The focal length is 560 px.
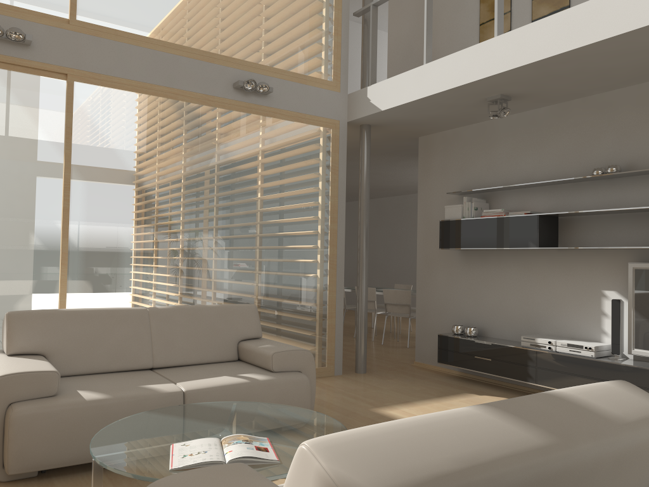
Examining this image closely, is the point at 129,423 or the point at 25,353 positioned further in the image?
the point at 25,353

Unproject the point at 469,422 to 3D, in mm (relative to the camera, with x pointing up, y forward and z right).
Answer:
(-418, 1313, 340)

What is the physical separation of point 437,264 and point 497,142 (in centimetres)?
150

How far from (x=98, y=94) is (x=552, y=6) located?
417 centimetres

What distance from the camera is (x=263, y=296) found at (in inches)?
214

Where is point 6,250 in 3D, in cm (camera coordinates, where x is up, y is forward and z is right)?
(-6, 425, -240)

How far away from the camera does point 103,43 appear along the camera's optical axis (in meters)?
4.64

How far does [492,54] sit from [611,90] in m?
1.16

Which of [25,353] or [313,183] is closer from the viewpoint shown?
[25,353]

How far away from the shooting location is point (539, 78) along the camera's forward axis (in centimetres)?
450

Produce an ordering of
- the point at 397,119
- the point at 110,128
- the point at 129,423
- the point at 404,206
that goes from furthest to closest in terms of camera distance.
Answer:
the point at 404,206 > the point at 397,119 > the point at 110,128 > the point at 129,423

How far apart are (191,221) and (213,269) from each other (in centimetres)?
49

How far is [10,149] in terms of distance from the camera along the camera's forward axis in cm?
427

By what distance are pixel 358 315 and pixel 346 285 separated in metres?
8.06

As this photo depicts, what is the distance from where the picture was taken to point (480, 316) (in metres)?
5.85

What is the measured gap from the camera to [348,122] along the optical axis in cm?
607

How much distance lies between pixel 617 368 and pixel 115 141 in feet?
14.5

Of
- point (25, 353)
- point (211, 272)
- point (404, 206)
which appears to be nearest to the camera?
point (25, 353)

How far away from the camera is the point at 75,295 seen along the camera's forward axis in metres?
4.49

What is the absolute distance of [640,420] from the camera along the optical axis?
1.54 m

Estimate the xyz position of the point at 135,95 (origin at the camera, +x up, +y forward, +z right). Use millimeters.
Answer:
(1259, 4781, -1609)

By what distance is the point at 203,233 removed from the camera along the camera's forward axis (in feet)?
16.8

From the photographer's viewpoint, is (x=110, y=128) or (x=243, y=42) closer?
(x=110, y=128)
